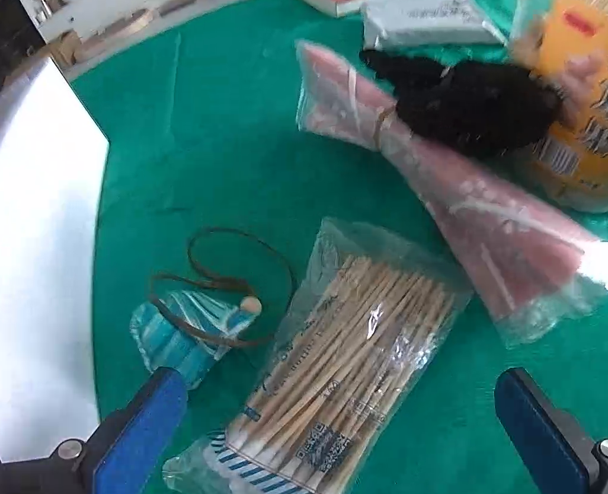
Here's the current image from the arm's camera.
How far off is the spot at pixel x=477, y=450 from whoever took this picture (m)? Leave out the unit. 0.120
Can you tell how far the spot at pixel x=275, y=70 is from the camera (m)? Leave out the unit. 0.283
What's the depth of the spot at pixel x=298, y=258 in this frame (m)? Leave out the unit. 0.185
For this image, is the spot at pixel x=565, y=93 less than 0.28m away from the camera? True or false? true
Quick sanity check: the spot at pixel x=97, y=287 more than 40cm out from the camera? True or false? false
